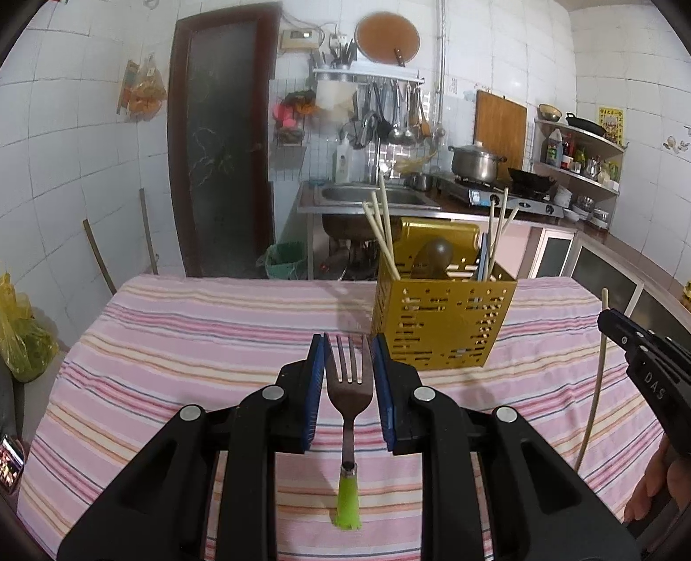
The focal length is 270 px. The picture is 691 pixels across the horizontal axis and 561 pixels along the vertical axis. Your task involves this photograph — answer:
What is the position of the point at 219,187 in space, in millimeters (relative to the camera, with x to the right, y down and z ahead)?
(-735, -538, 1398)

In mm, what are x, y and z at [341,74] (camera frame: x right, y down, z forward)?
(-21, -1036, 1086)

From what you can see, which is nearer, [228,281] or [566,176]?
[228,281]

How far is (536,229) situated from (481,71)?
1.04m

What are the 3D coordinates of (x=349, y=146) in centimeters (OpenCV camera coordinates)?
(1.9, -69.9, 130.0)

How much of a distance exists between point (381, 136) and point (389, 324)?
1.23 meters

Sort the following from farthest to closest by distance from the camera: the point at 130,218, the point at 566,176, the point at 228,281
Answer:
1. the point at 566,176
2. the point at 130,218
3. the point at 228,281

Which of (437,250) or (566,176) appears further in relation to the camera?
(566,176)

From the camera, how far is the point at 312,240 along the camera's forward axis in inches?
42.05

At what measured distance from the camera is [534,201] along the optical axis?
1123 millimetres

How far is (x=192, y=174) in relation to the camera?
132.9cm

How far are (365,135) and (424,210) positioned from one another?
557 millimetres

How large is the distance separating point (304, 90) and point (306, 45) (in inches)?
10.64

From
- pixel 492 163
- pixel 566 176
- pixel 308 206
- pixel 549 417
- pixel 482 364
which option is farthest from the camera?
pixel 566 176

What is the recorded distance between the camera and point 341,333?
1.197 ft

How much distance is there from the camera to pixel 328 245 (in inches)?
52.11

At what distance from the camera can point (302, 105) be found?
1133 millimetres

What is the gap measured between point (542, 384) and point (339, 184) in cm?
127.7

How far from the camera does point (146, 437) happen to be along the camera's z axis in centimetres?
18.6

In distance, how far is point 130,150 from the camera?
1089 millimetres

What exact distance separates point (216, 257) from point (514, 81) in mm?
2324

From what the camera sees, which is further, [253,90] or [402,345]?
[253,90]

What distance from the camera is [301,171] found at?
54.99 inches
